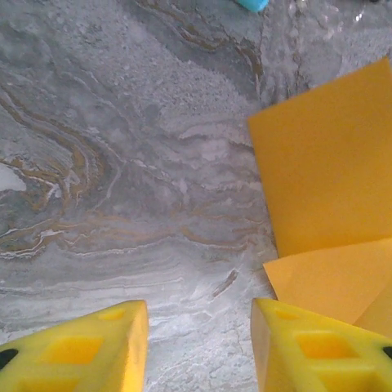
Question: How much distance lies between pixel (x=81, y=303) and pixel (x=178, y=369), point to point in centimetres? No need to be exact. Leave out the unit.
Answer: 7

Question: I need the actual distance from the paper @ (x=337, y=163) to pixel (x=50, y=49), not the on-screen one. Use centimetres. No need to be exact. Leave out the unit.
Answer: 19

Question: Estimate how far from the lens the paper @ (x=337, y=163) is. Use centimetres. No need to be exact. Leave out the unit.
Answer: 20

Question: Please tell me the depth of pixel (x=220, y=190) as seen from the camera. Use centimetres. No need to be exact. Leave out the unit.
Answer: 22

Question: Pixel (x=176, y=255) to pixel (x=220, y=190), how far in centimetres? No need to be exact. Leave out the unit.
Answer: 6

